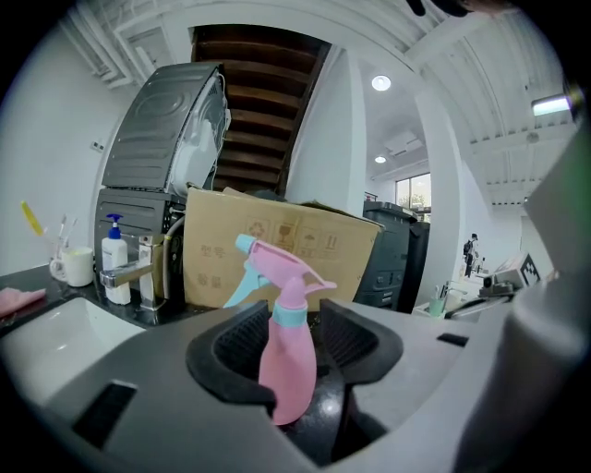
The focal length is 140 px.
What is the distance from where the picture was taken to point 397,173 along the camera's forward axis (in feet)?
17.539

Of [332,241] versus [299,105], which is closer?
[332,241]

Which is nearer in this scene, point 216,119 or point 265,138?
point 216,119

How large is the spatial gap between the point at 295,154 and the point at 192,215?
2.013 meters

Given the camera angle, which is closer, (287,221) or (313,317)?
(287,221)

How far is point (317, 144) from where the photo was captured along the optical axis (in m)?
1.112

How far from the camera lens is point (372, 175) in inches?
234.87

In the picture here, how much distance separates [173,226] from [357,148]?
0.973 meters

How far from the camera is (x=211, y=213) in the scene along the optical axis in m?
0.270

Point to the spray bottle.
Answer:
(288,369)

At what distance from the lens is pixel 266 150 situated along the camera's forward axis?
1753mm

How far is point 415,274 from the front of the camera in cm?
103.2

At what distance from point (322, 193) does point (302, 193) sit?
48.8cm

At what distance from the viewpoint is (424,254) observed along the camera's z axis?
996 millimetres

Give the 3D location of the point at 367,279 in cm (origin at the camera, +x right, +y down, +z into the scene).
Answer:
(46.1, 28.2, 81.1)

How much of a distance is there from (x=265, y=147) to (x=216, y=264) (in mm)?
1874

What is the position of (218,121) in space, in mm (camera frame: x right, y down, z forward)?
(-538, -793, 733)

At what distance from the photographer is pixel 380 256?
0.810m
